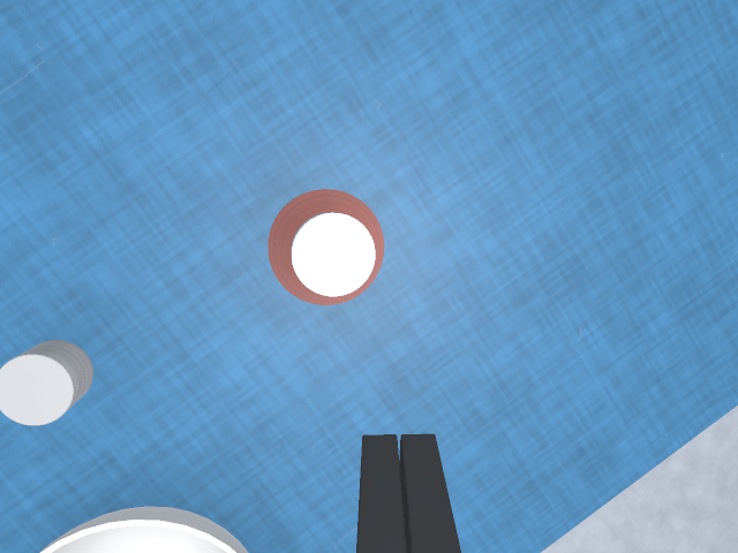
Input: I want to know how far the cylinder seen at (44, 383) is from the camera.
[A] 14.9 centimeters
[B] 25.5 centimeters
Output: B
Input: I want to know how far the spot at pixel (629, 471) is from the camera.
[A] 10.7 centimeters
[B] 19.2 centimeters
[C] 34.4 centimeters
Output: C
Input: I want to know how far the spot at pixel (527, 227) is from the camera.
[A] 13.6 centimeters
[B] 31.1 centimeters
[C] 20.6 centimeters
[D] 9.0 centimeters
Output: B
Input: I want to know how far the bottle seen at (325, 247) is from the camera.
[A] 19.0 centimeters
[B] 57.5 centimeters
[C] 100.0 centimeters
[D] 33.0 centimeters
Output: A
Input: I want to know how far the spot at pixel (633, 14) is from the camera.
[A] 30.4 centimeters
[B] 43.5 centimeters
[C] 62.1 centimeters
Output: A
